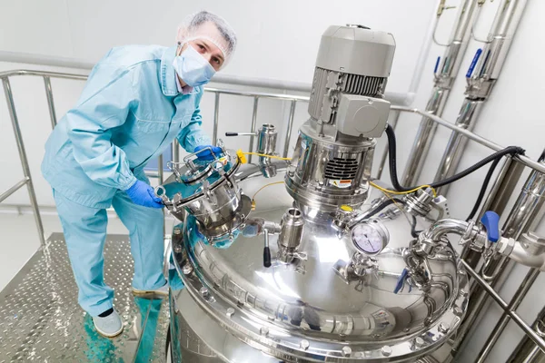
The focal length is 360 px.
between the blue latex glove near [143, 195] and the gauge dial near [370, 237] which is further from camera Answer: The blue latex glove
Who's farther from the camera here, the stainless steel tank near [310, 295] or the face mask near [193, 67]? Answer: The face mask
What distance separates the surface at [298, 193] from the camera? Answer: 1.40 meters
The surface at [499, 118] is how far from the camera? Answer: 1.83 meters
